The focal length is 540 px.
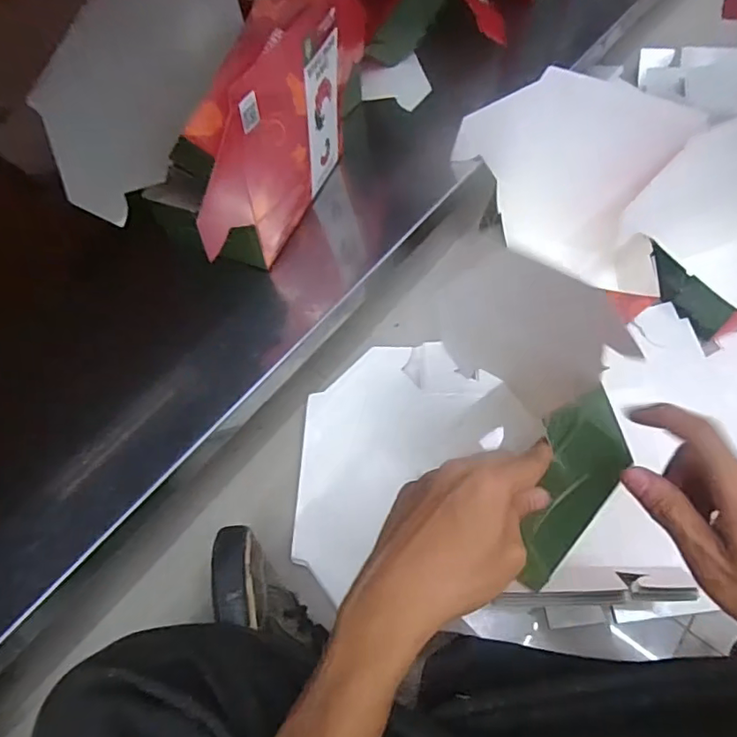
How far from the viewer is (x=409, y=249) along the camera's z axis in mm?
612

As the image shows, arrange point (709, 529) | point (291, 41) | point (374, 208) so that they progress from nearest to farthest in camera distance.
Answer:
point (709, 529)
point (291, 41)
point (374, 208)

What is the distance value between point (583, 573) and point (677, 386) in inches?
8.59

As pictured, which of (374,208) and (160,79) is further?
(374,208)

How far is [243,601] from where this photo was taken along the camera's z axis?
42.6 cm

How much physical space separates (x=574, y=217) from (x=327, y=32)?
330 mm

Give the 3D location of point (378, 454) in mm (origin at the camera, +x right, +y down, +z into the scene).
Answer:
(11, 90, 564)

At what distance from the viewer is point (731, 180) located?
0.617 m

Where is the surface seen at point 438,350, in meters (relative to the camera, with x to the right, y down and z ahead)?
(0.075, -0.018, 0.569)

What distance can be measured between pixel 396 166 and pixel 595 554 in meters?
0.548

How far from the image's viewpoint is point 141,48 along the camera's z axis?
1.621ft

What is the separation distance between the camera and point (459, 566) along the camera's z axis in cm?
27.0

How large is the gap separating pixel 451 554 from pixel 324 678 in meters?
0.084

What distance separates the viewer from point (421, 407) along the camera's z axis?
0.578 m

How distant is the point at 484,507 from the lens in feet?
0.914

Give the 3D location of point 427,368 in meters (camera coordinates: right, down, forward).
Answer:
(0.064, 0.000, 0.573)

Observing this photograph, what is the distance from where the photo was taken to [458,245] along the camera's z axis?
1.911 feet

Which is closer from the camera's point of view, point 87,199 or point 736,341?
point 87,199

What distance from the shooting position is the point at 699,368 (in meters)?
0.544

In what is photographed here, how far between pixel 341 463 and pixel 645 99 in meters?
0.465

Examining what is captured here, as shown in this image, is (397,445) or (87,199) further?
(397,445)

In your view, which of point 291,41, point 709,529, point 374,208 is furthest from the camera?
point 374,208

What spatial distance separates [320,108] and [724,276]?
1.681ft
